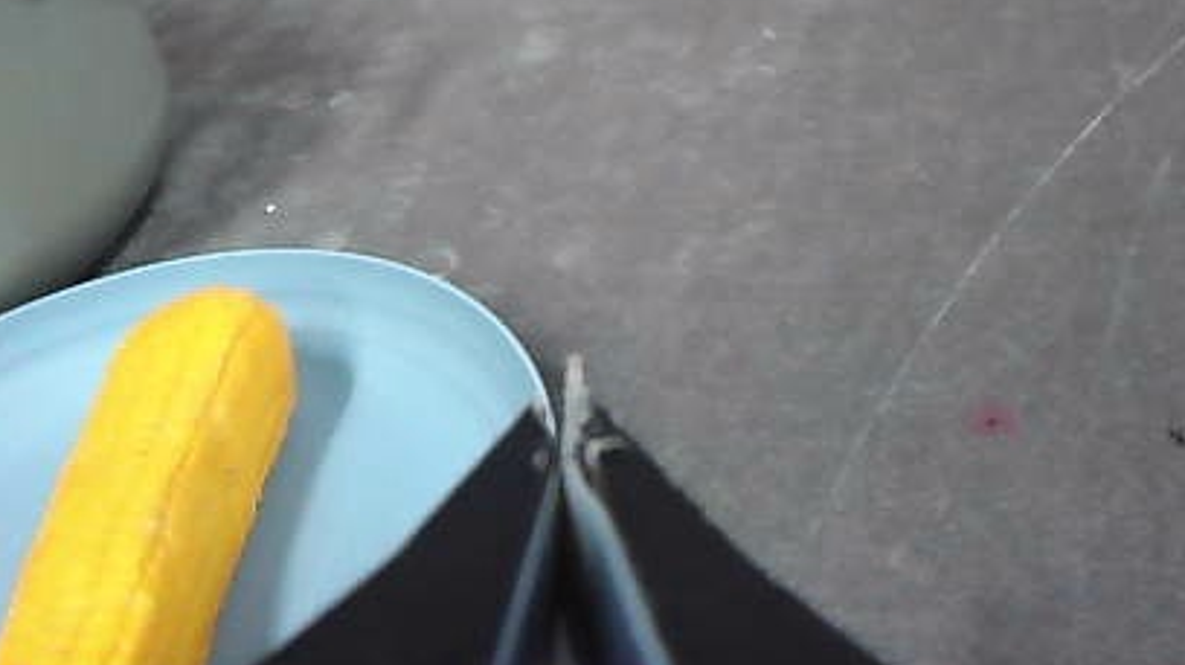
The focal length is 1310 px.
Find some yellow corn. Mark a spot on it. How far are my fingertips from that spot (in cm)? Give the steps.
Where the fingertips would meet: at (565, 434), depth ~ 13.4 cm
Yellow corn: at (140, 541), depth ~ 25.3 cm
Forward = object depth - fingertip depth = 25.3 - 13.4 = 11.9 cm
Right of the fingertips ~ -8.2 cm
Down from the fingertips ~ 4.4 cm
Distance = sqrt(forward**2 + right**2 + down**2) = sqrt(11.9**2 + (-8.2)**2 + 4.4**2) = 15.1 cm
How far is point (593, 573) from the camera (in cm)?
10.1
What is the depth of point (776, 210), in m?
0.373
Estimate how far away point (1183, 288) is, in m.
0.313
